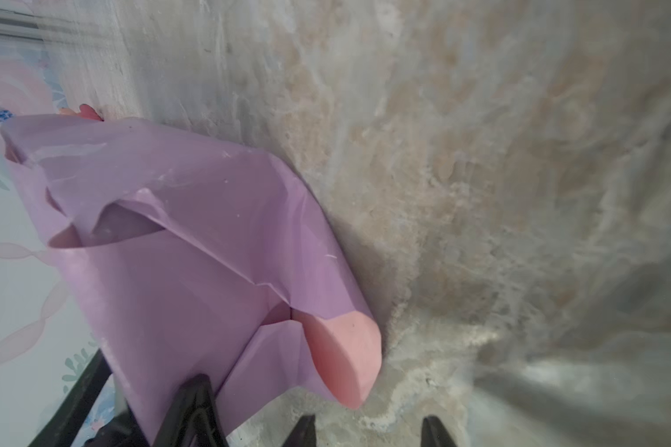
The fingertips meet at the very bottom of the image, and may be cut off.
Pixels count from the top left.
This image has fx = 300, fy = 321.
What's the left/right, up/down, in/out move that gets the jaws onto the paper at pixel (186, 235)? -> 6.3 cm to the left, 4.9 cm up and 3.6 cm forward
